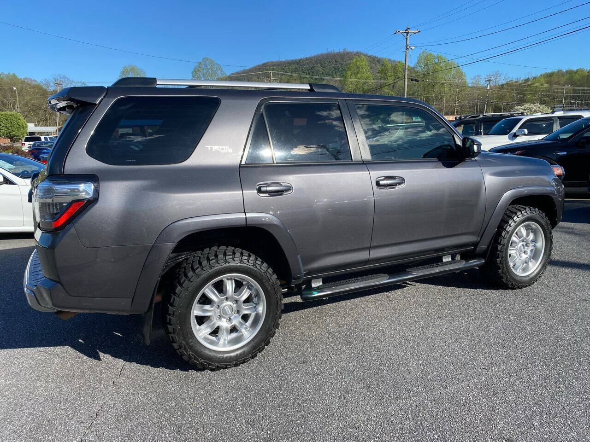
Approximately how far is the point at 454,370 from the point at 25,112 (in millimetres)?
94834

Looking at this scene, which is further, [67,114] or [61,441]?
[67,114]

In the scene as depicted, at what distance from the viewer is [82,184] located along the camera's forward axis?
8.04 feet

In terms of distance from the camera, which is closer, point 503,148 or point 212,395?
point 212,395

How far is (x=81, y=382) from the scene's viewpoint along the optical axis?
276cm

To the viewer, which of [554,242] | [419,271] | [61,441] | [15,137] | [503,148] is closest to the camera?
[61,441]

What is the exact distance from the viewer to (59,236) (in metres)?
2.45

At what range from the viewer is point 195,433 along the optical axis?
225 centimetres

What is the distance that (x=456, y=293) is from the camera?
13.5ft

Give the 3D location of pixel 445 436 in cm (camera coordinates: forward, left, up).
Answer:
(218, -80, -115)

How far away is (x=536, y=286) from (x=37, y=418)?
14.6 feet

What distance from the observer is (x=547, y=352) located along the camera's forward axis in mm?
2963

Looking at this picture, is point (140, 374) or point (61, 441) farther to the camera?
point (140, 374)

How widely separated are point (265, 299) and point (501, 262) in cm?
244

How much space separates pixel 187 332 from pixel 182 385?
35 centimetres

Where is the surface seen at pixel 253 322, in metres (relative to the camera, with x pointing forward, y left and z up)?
(2.98, 0.30, -0.74)

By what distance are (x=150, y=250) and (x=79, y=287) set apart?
49 centimetres

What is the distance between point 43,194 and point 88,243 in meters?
0.40

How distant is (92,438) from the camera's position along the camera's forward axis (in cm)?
223

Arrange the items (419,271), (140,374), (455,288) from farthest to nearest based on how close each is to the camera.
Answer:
(455,288) > (419,271) > (140,374)

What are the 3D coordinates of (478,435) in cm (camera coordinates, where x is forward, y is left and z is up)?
(218, -98, -115)

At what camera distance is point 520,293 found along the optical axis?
407cm

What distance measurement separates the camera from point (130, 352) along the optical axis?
3129 mm
